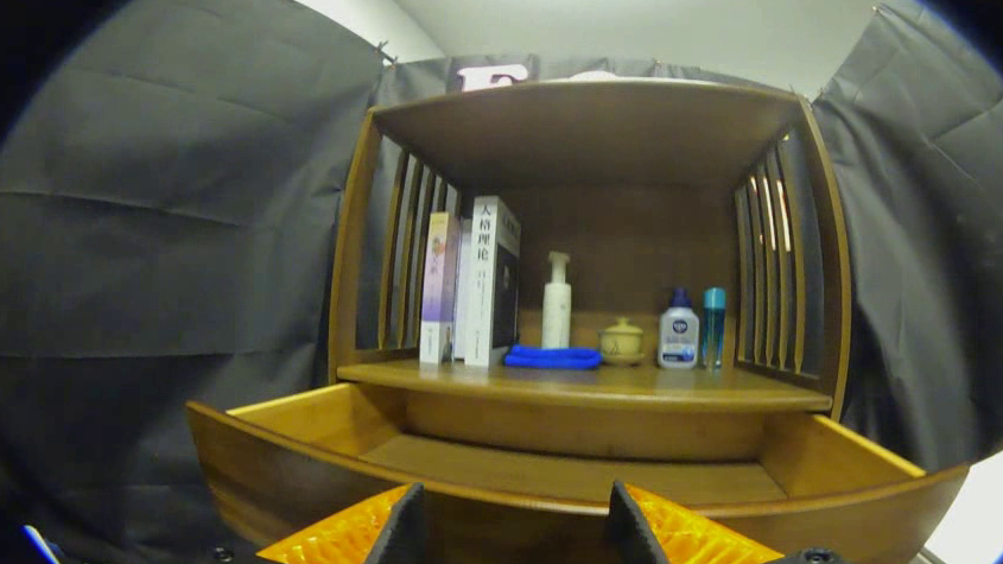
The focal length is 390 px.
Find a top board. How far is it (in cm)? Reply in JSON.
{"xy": [590, 119], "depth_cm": 43.1}
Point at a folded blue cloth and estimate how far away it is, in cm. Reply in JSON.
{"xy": [552, 357], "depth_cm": 53.8}
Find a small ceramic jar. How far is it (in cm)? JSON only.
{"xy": [622, 342], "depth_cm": 58.0}
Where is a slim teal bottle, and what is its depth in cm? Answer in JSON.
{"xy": [713, 328], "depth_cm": 55.6}
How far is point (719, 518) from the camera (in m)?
0.144
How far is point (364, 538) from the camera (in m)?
0.094
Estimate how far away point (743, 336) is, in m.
0.597
